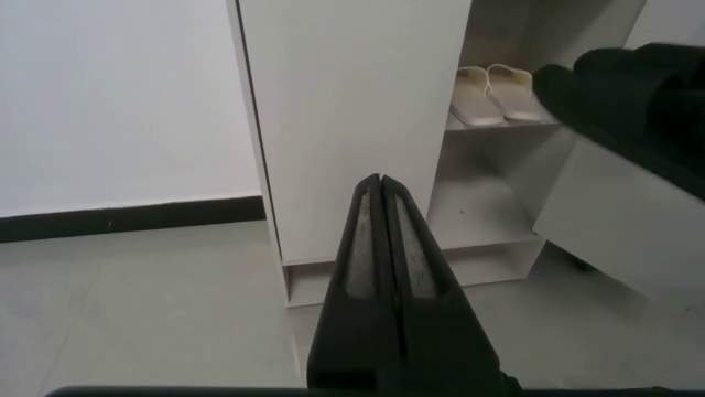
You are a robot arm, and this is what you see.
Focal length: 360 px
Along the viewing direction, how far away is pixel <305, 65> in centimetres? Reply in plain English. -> The camera is 41.8 cm from pixel <305, 65>.
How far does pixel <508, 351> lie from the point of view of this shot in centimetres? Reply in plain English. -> Looks like 66.8 cm.
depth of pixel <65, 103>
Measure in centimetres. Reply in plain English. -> Around 65.2 cm.
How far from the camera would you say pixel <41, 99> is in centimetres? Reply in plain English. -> Close to 64.3 cm.
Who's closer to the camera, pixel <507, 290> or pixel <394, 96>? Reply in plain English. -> Pixel <394, 96>, it seems.
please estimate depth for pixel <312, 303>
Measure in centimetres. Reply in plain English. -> It's 71.0 cm away.
